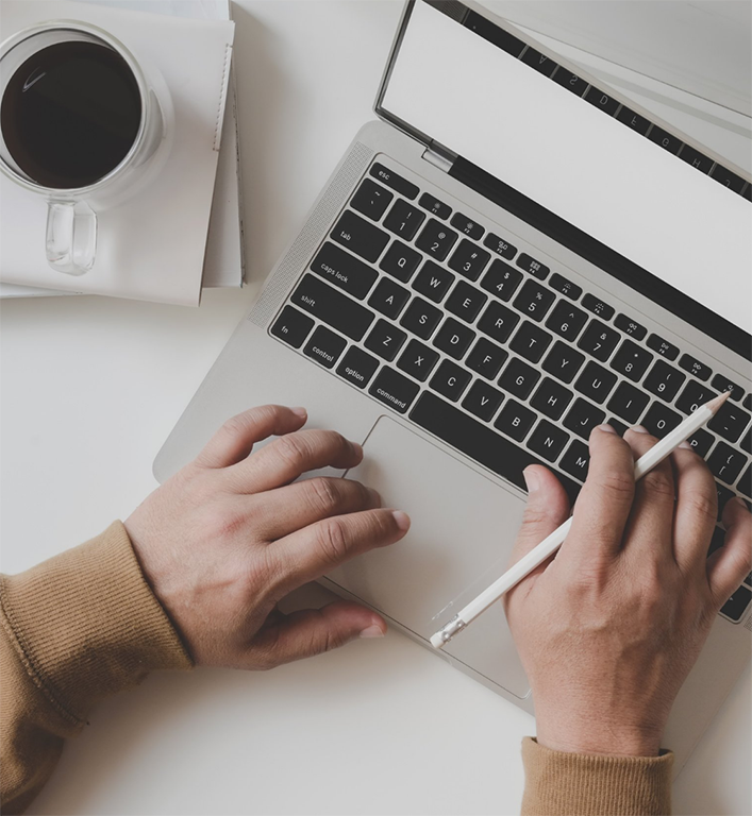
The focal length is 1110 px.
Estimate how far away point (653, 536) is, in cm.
53.9
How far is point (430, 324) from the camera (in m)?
0.55
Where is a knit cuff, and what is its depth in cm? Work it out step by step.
Location: (595, 783)
Opposite edges: (525, 779), (670, 788)
Apparent span = sqrt((670 - 525)^2 + (788 - 779)^2) = 145 px
Physical span ≈ 6.8 cm
Distance = focal length * physical span / apparent span = 1110 * 6.8 / 145 = 52.1 cm
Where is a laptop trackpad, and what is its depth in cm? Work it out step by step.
Location: (438, 548)
Opposite edges: (387, 417), (515, 695)
Apparent span = sqrt((515 - 387)^2 + (695 - 417)^2) = 306 px
Physical span ≈ 15.2 cm
Distance = focal length * physical span / apparent span = 1110 * 15.2 / 306 = 55.1 cm
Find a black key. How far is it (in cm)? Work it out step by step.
Location: (478, 441)
Opposite edges: (416, 405), (575, 496)
Apparent span = sqrt((575 - 416)^2 + (496 - 405)^2) = 183 px
Physical span ≈ 9.1 cm
Distance = focal length * physical span / apparent span = 1110 * 9.1 / 183 = 55.2 cm
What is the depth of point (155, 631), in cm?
52.8
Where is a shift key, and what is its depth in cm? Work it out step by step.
Location: (332, 307)
Opposite edges: (298, 287), (368, 328)
Apparent span = sqrt((368 - 298)^2 + (328 - 287)^2) = 81 px
Physical span ≈ 4.0 cm
Distance = focal length * physical span / apparent span = 1110 * 4.0 / 81 = 54.8 cm
